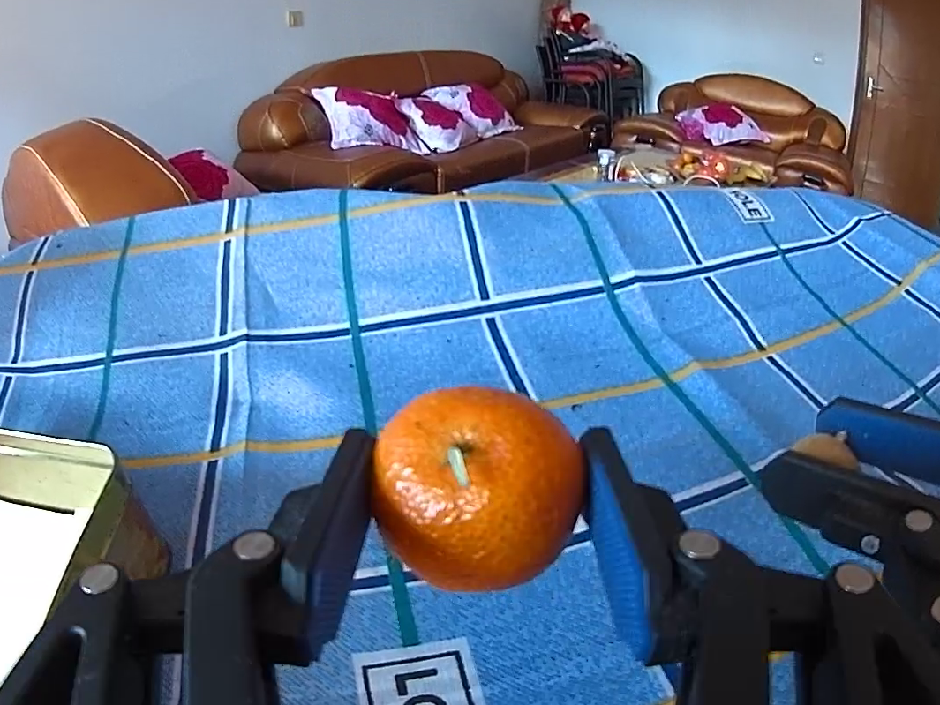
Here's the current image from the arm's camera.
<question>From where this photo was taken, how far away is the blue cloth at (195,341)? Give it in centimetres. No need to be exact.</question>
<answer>28cm</answer>
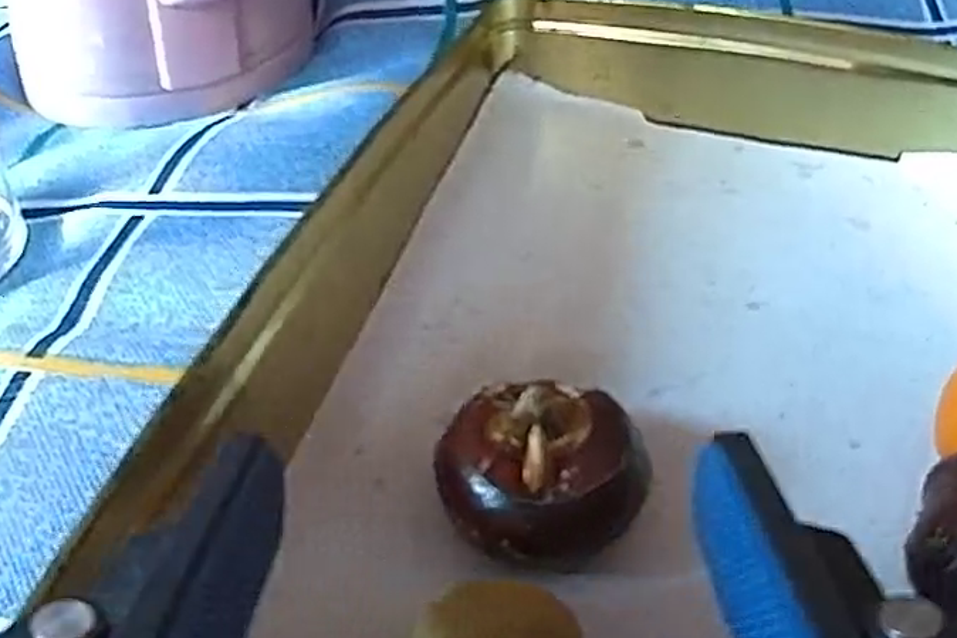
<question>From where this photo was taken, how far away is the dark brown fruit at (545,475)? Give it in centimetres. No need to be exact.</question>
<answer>15cm</answer>
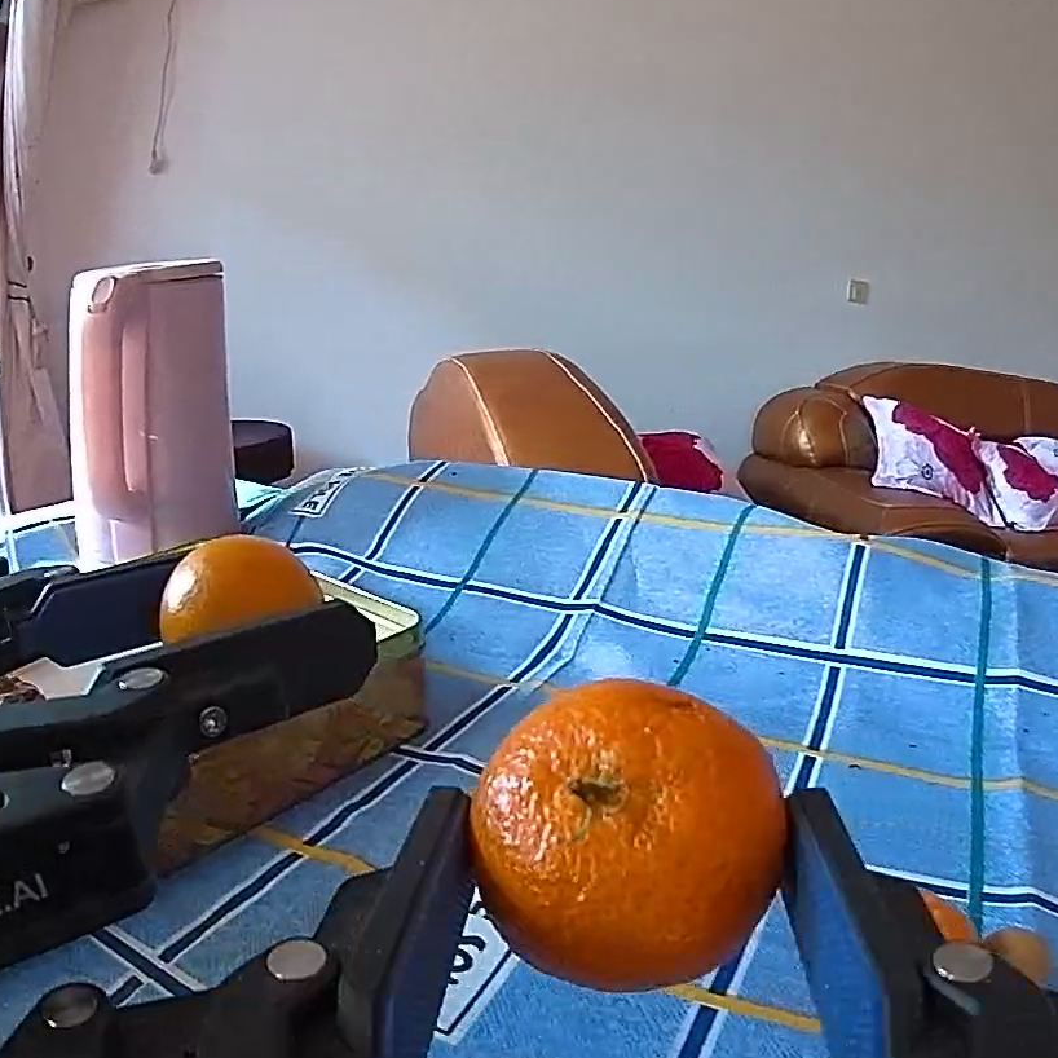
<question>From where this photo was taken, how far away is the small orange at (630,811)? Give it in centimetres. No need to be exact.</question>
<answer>10cm</answer>
